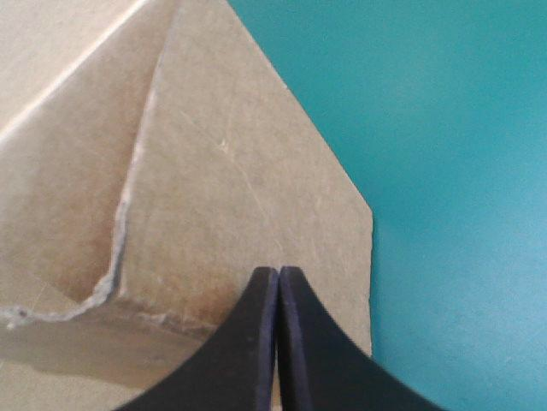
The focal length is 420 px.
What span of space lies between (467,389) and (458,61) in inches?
7.47

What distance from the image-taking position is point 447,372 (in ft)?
0.695

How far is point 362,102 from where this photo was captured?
293 millimetres

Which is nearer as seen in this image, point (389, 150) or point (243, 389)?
point (243, 389)

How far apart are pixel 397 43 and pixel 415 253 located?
149 millimetres

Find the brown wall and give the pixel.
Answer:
(232, 187)

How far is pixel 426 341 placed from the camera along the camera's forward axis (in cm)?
22.1

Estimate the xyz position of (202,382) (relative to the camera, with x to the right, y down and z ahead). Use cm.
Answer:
(-1.1, 3.1, 6.6)

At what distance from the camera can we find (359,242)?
0.231 metres

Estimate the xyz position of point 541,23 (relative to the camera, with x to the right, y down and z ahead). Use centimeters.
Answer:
(16.0, -9.6, 25.3)

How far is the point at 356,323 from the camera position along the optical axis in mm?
215

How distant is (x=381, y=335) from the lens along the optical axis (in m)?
0.233

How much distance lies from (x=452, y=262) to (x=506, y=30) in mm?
148

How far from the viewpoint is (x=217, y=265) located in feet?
0.391

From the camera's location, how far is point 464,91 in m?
0.260

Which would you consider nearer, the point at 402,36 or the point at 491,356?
the point at 491,356

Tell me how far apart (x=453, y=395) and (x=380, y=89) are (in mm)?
187
